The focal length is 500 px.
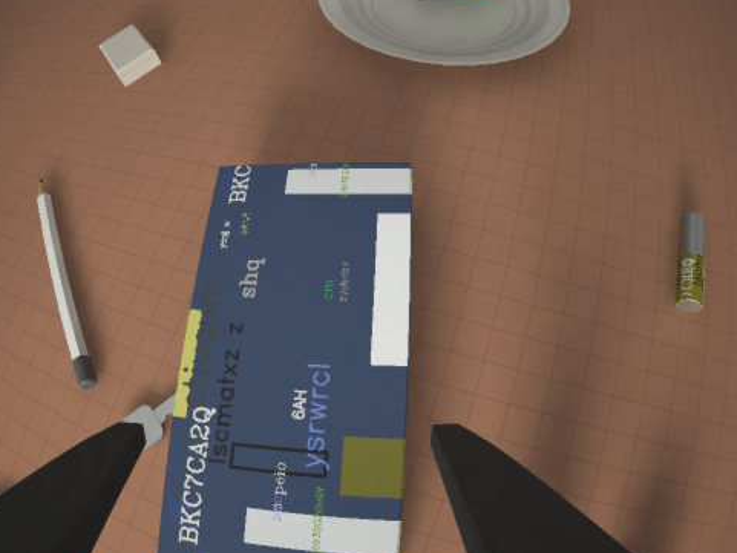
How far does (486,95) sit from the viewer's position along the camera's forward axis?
0.27 metres

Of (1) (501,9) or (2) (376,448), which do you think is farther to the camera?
(1) (501,9)

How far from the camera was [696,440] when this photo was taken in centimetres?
18.8

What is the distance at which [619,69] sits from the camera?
0.913 feet

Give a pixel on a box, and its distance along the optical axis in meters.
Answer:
(294, 388), 0.173 meters

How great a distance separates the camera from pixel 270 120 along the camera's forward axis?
274 mm

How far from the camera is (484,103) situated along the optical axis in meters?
0.27

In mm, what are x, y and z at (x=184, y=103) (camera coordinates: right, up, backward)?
(-114, 109, -286)

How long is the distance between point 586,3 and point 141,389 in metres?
0.38

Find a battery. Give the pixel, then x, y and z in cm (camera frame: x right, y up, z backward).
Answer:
[691, 264], at (15.7, 0.6, -20.8)

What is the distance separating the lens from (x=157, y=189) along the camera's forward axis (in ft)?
0.85

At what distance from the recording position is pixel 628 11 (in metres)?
0.30

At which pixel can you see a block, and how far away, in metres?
[129, 54], 0.291 metres

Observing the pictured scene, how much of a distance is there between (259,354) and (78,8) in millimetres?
395

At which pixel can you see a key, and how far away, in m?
(153, 422), 0.204 m

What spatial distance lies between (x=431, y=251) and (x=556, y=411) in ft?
0.30

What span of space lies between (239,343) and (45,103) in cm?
27.7

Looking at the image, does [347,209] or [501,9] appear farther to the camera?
[501,9]

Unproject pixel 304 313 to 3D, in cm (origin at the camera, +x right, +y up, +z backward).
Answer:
(-2.4, -1.4, -18.4)

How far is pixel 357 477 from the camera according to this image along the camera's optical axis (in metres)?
0.16

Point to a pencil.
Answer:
(65, 294)

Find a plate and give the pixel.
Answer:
(445, 25)
